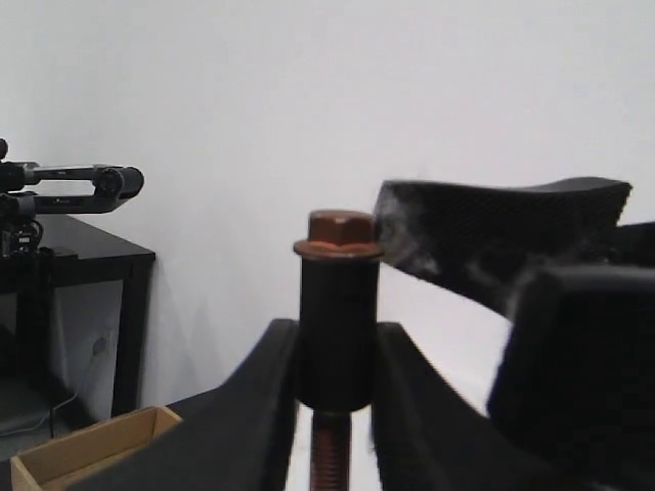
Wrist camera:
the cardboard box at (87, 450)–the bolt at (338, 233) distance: 53.4 cm
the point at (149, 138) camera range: 144.0 cm
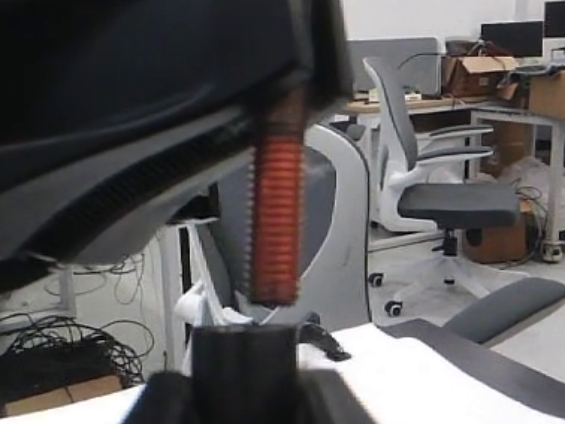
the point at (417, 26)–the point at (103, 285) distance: 343.6 cm
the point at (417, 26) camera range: 552.9 cm
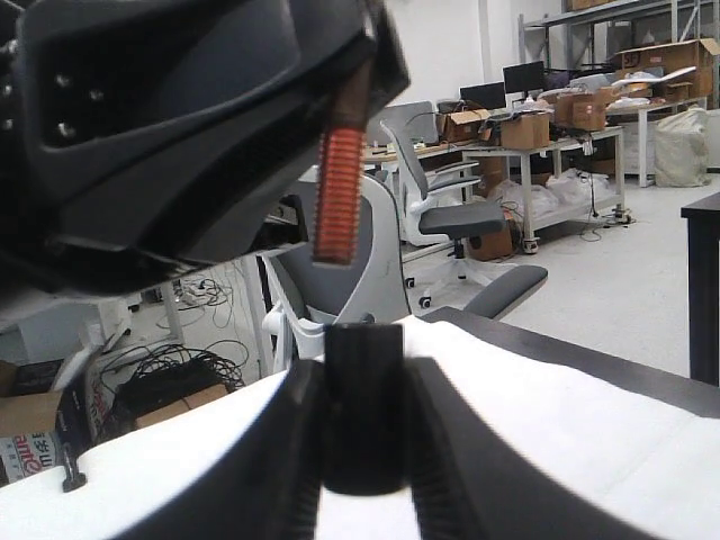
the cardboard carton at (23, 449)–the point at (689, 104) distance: 524.0 cm
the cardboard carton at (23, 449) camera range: 170.9 cm
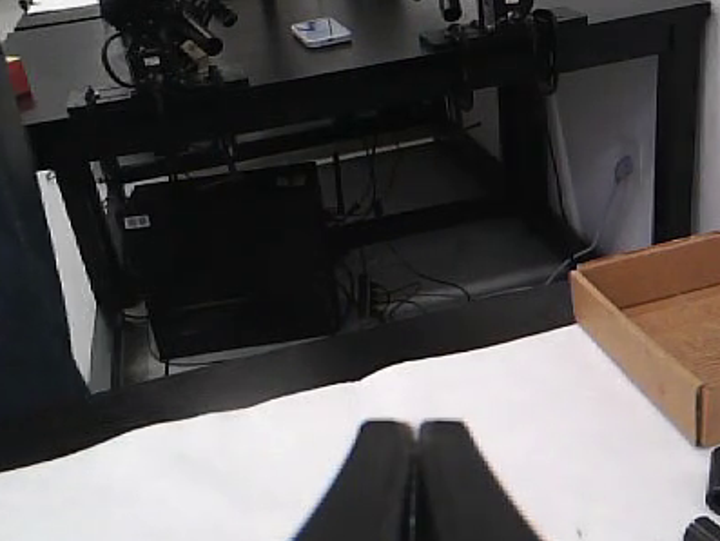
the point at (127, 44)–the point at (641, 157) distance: 96.4 cm
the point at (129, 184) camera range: 212.4 cm
